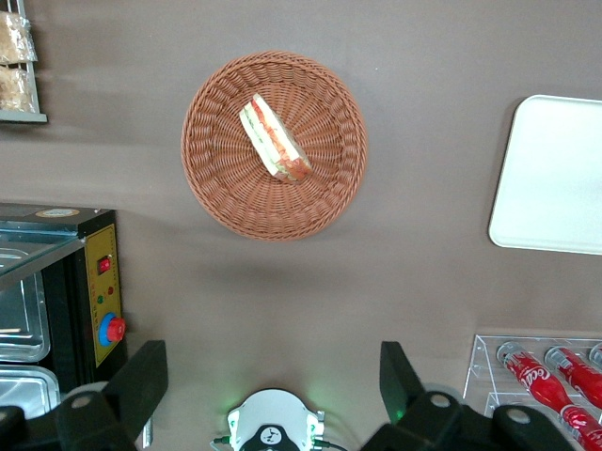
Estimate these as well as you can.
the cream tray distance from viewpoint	64.2cm
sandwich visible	yes
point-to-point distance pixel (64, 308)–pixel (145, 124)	32.1cm
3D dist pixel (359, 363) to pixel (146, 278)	45.3cm
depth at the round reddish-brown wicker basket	62.4cm
